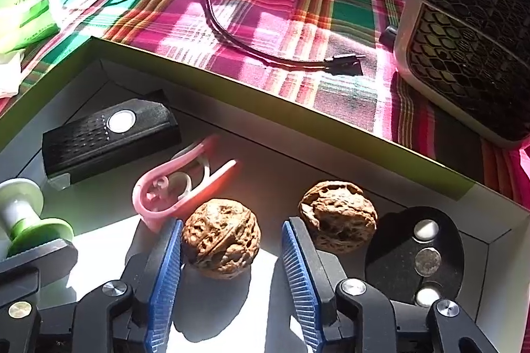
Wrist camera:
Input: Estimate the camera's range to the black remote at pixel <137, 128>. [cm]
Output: 13.7
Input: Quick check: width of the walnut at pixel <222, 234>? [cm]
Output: 2.7
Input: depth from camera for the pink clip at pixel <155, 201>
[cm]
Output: 12.5
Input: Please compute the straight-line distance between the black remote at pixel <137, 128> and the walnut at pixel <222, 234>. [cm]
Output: 6.1
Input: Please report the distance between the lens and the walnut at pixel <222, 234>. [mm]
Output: 108
